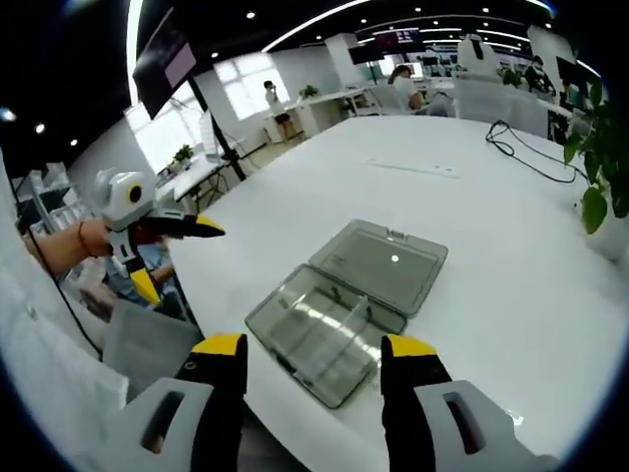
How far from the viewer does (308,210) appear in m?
0.473

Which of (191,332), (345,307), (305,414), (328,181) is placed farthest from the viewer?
(328,181)

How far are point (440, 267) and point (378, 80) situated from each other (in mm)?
3770

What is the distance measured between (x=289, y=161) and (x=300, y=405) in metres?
0.799

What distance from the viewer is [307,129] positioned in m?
3.771

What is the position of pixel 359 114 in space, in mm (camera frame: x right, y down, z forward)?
(854, -2336, 3541)

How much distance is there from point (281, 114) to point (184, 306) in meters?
4.284

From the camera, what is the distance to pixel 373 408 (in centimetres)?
15.8

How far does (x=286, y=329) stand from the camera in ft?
0.878

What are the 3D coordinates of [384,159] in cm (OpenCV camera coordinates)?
(19.8, -21.9, 55.7)

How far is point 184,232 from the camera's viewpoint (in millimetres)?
272

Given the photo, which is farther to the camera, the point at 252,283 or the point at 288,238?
the point at 288,238

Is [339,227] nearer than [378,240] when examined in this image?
No

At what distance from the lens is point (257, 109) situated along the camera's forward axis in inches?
174.33

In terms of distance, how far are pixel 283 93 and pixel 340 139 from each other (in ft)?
16.755

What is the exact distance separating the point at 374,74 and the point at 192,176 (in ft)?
10.985

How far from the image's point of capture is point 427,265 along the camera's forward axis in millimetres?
242

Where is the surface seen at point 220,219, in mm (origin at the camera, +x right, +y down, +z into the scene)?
(-290, -51, 613)

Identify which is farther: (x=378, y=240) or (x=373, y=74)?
(x=373, y=74)

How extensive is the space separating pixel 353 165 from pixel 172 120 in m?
4.913

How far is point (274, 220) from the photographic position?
19.30 inches

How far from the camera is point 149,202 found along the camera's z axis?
0.231 m

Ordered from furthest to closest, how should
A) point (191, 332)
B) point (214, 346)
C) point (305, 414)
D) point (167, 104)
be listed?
1. point (167, 104)
2. point (191, 332)
3. point (305, 414)
4. point (214, 346)
